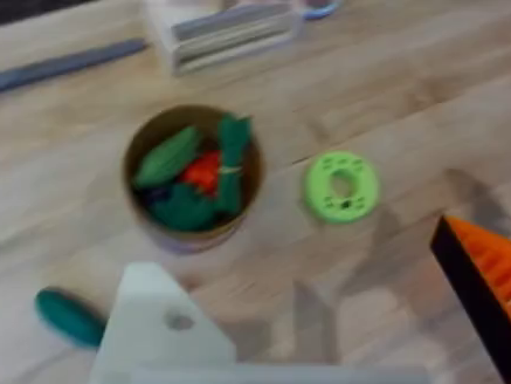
Q1. How broad is the green holed disc?
A1. 8.9 cm

Q2. Need depth of the green holed disc from the camera.
A2. 52.1 cm

